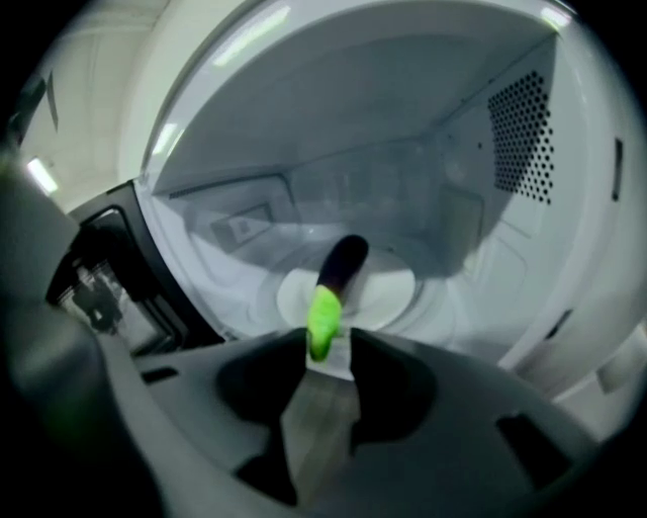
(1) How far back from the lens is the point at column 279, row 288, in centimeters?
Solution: I'd say 20.3 cm.
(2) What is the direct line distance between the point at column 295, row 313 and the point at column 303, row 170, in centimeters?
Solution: 26.3 cm or so.
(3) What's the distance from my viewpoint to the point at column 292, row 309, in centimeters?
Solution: It's about 16.7 cm away.
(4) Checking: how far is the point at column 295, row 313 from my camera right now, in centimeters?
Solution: About 16.1 cm from the camera.
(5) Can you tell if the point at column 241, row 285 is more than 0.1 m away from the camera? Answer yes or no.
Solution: Yes.
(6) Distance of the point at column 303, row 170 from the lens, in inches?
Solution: The point at column 303, row 170 sits about 11.0 in away.
